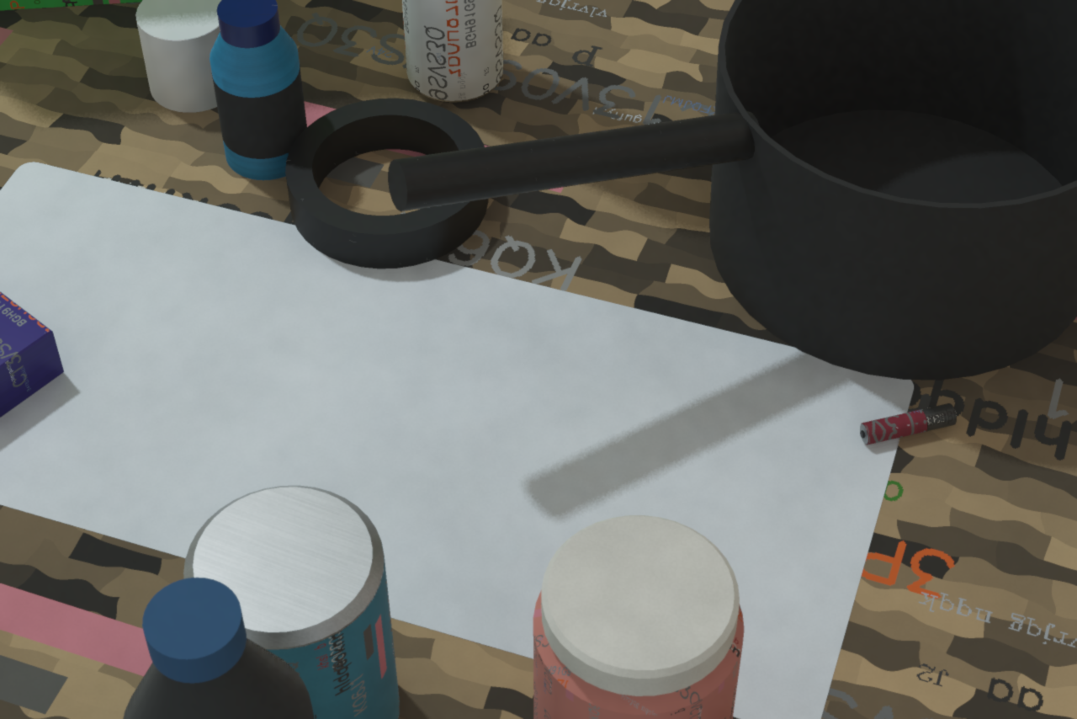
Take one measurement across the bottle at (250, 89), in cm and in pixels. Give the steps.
Real span ≈ 4.4 cm
Endpoints: (216, 94), (301, 82)
Span in the image = sqrt((301 - 216)^2 + (94 - 82)^2) = 86 px
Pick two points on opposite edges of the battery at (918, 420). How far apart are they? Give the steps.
Real span ≈ 4.6 cm
Endpoints: (860, 434), (955, 413)
Span in the image = sqrt((955 - 860)^2 + (434 - 413)^2) = 97 px
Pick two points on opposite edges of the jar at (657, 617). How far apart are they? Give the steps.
Real span ≈ 7.5 cm
Endpoints: (533, 617), (742, 617)
Span in the image = 742 - 533 = 209 px
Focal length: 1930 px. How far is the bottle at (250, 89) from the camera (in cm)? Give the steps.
Depth = focal length * real span / span in the image = 1930 * 4.4 / 86 = 98.7 cm
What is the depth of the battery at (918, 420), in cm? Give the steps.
Depth = focal length * real span / span in the image = 1930 * 4.6 / 97 = 91.5 cm
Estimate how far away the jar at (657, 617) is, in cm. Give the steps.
Depth = focal length * real span / span in the image = 1930 * 7.5 / 209 = 69.3 cm
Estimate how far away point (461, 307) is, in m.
0.946
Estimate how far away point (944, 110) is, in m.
1.031
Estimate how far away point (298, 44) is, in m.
1.084
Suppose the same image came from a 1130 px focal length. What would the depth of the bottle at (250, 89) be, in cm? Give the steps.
Depth = focal length * real span / span in the image = 1130 * 4.4 / 86 = 57.8 cm
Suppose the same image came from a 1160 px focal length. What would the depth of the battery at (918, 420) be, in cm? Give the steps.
Depth = focal length * real span / span in the image = 1160 * 4.6 / 97 = 55.0 cm
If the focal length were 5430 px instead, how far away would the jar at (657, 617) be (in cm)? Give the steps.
Depth = focal length * real span / span in the image = 5430 * 7.5 / 209 = 194.9 cm
